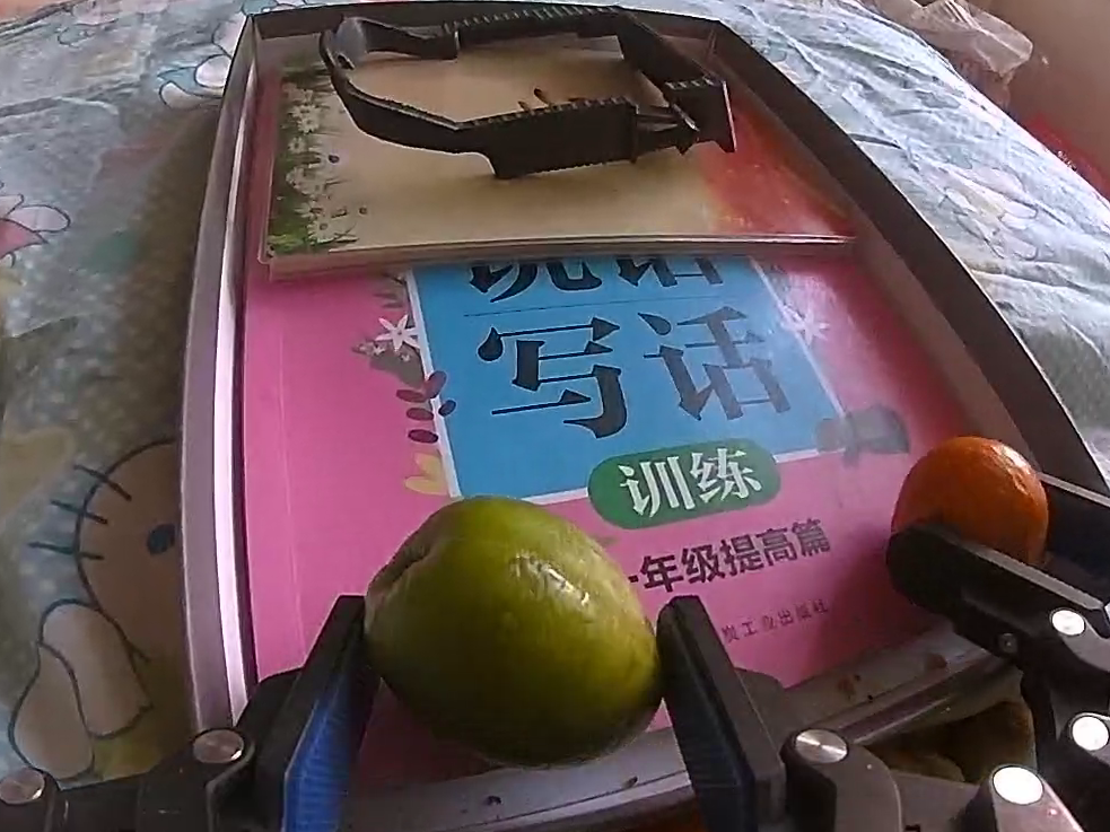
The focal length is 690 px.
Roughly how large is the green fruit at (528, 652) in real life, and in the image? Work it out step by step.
Physical size ≈ 4.5 cm
Endpoints: (411, 535), (619, 742)
Apparent size = √((619 − 411)² + (742 − 535)²) = 293 px
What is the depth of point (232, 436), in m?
0.158
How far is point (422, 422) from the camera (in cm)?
16.9
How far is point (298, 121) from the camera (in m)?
0.228
